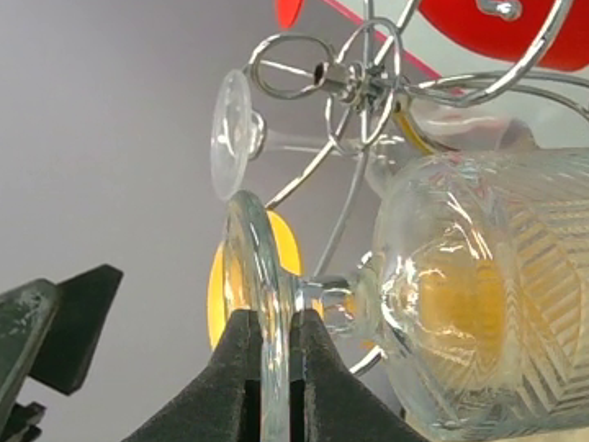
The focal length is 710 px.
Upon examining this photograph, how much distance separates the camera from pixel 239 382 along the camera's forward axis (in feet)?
0.332

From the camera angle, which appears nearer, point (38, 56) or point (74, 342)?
point (74, 342)

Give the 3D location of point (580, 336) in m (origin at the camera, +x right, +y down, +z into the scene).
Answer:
(0.056, 0.023, 0.138)

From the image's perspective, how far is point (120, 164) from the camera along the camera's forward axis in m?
0.695

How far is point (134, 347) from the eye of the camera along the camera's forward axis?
713 millimetres

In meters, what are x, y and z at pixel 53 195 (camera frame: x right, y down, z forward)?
(-0.230, -0.024, 0.675)

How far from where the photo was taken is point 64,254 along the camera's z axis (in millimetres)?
682

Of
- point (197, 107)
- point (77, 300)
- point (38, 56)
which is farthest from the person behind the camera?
point (197, 107)

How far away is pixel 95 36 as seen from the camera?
2.226ft

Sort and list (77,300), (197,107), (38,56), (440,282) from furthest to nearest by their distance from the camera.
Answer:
1. (197,107)
2. (38,56)
3. (77,300)
4. (440,282)

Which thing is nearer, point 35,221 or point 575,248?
point 575,248

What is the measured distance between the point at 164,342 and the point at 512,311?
62.2cm

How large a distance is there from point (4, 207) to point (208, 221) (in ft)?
0.645

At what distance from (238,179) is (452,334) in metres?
0.241

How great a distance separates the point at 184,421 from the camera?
0.087 meters

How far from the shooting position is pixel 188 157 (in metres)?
0.718

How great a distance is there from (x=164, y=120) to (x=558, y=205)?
1.957 ft

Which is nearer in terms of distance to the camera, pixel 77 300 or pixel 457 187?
pixel 457 187

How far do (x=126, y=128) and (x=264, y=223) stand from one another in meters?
0.581

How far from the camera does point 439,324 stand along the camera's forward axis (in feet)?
0.455

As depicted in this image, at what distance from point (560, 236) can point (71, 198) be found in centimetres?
60.2

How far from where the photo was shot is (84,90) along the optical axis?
2.226ft

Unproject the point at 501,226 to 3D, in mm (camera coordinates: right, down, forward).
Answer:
(41, 1, 142)
